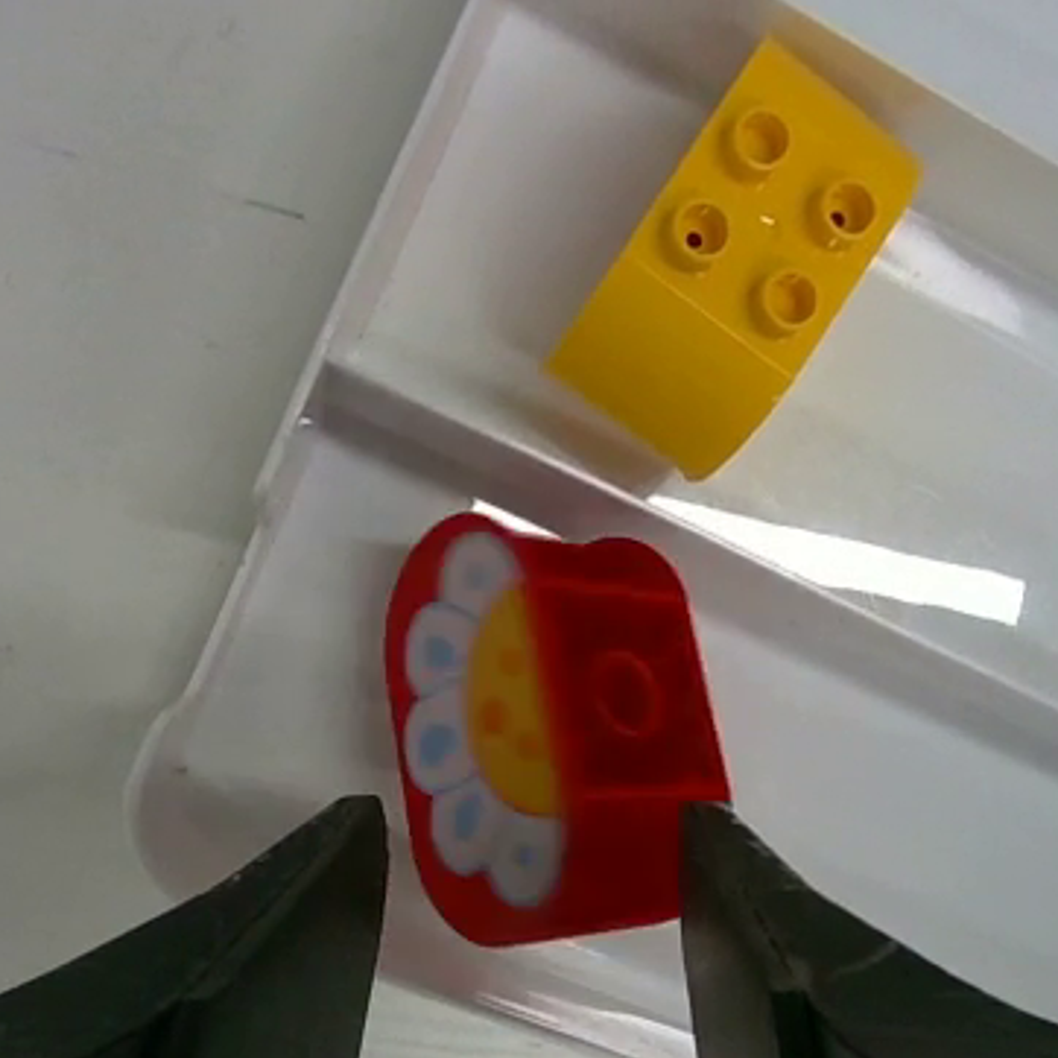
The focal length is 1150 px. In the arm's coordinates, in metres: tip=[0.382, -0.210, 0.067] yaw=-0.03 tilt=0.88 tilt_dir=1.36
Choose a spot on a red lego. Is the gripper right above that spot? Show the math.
Red lego: at (542, 661)
Where the gripper would land: (538, 818)
Error right in the picture ~ 0.001 m
Error up in the picture ~ 0.021 m
Picture right, in the arm's axes = (cos(yaw), sin(yaw)) = (cos(-0.03), sin(-0.03)) = (1.000, -0.030)
Picture up, in the arm's axes = (-sin(yaw), cos(yaw)) = (0.030, 1.000)
Move = error right * picture right + error up * picture up = 0.001 * (1.000, -0.030) + 0.021 * (0.030, 1.000) = (0.002, 0.021) m
Target = tip + move = (0.382, -0.210) + (0.002, 0.021) = (0.384, -0.189) m
Length of the move = sqrt(0.002**2 + 0.021**2) = 0.021 m
Lined up (within 0.02 m)? 0.021 >= 0.02, so no
